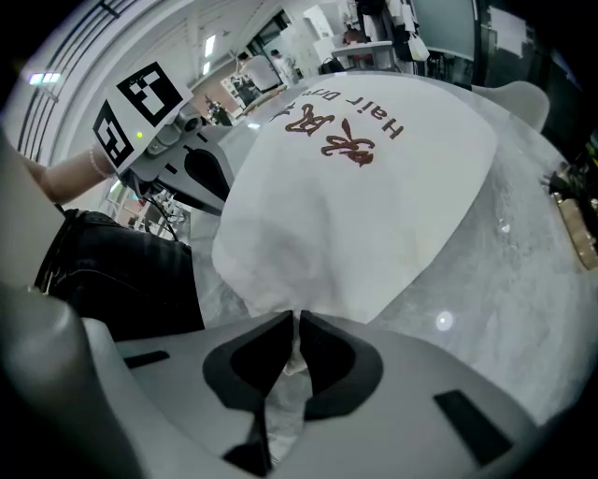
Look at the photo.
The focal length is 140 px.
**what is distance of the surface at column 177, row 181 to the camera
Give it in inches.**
4.5 inches, roughly.

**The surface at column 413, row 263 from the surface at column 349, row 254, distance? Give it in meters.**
Around 0.051 meters.

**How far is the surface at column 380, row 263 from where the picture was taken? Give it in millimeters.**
Estimated at 109 millimeters.

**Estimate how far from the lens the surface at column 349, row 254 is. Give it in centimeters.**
Roughly 11.5 centimeters.

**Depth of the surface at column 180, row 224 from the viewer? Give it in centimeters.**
Looks like 163.0 centimeters.

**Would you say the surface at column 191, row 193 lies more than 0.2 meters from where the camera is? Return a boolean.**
False

